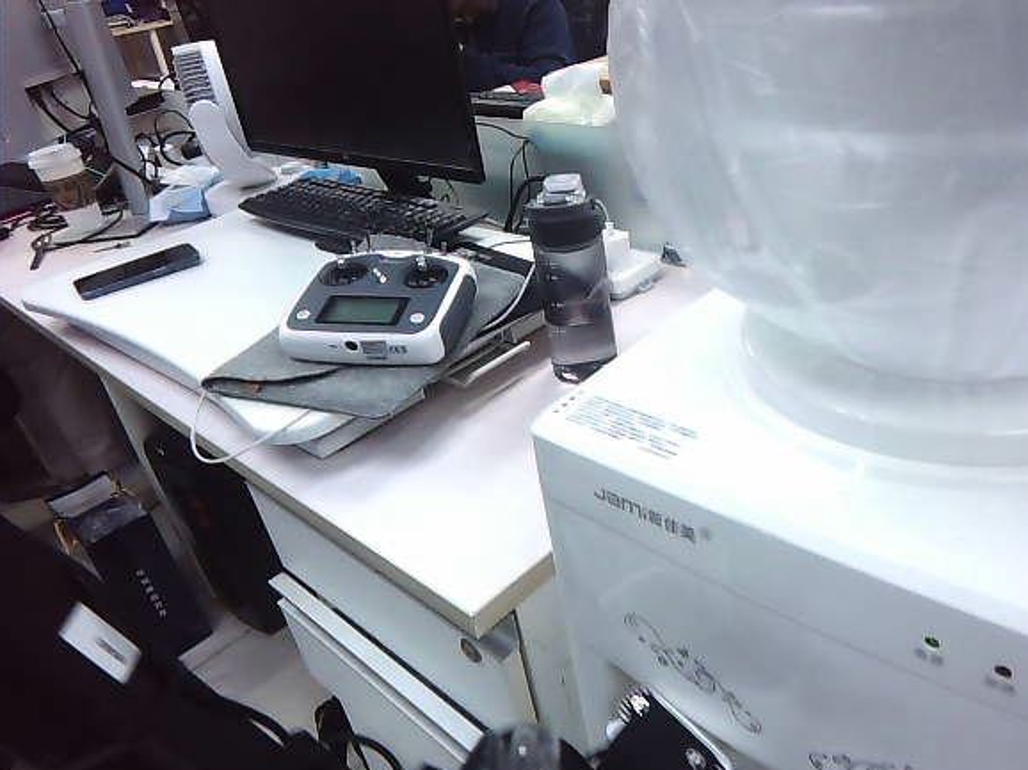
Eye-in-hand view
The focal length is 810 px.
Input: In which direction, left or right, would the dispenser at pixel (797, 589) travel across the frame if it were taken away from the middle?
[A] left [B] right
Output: [B] right
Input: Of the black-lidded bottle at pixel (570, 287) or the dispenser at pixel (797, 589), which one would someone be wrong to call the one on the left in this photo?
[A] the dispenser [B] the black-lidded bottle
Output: [A] the dispenser
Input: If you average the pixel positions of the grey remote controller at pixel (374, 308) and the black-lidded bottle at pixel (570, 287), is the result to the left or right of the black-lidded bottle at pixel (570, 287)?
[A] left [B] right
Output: [A] left
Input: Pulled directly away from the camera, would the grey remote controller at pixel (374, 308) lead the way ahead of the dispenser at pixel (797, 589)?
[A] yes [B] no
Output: [A] yes
